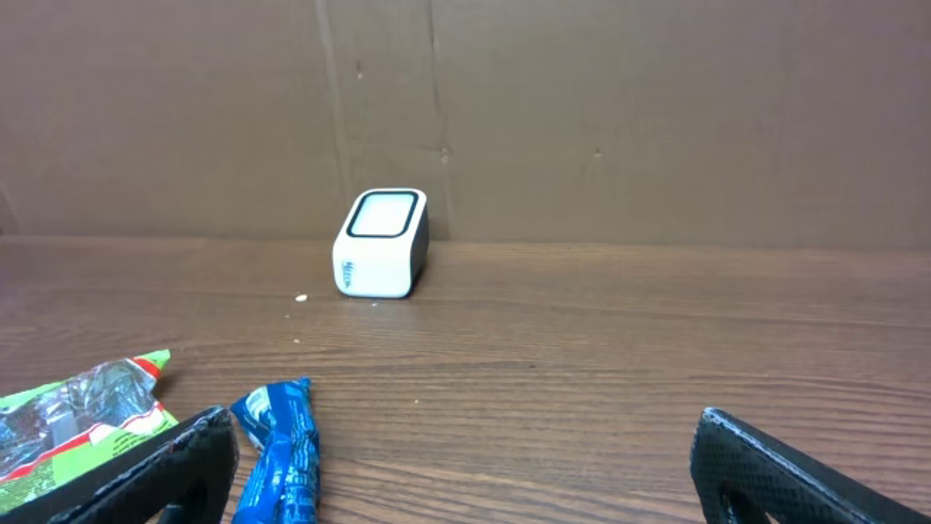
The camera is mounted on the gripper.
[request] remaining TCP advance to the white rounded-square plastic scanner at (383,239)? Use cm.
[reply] 41.1 centimetres forward.
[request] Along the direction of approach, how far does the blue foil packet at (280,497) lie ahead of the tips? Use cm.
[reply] Close to 10.3 centimetres.
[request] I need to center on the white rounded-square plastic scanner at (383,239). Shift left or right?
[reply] Easy: left.
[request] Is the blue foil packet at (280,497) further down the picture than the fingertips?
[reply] Yes.
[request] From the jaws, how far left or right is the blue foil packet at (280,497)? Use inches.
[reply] It's 3.8 inches to the left.
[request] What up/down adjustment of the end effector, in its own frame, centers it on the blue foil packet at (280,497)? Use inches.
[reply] In the gripper's own frame, the vertical correction needed to align with the blue foil packet at (280,497) is 5.8 inches down.
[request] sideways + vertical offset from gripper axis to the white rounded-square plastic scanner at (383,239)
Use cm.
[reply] Move the gripper 8.9 centimetres to the left and 12.5 centimetres down.
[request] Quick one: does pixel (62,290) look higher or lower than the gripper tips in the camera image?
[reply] In the camera image, pixel (62,290) appears higher than the gripper tips.
